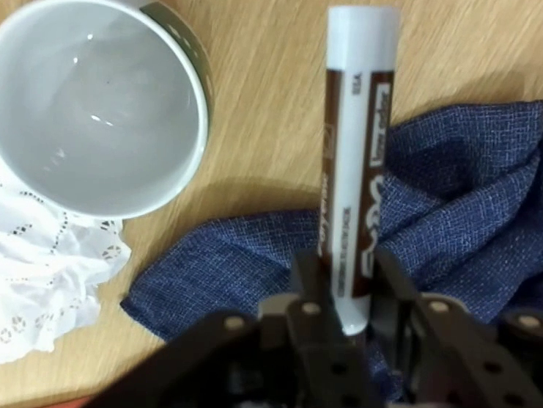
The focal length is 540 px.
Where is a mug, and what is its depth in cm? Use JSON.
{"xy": [93, 107], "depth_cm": 35.9}
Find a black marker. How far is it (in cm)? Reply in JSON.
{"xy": [353, 158], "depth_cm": 13.7}
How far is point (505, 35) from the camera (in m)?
0.33
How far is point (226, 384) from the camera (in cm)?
11.8
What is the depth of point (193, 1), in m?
0.33
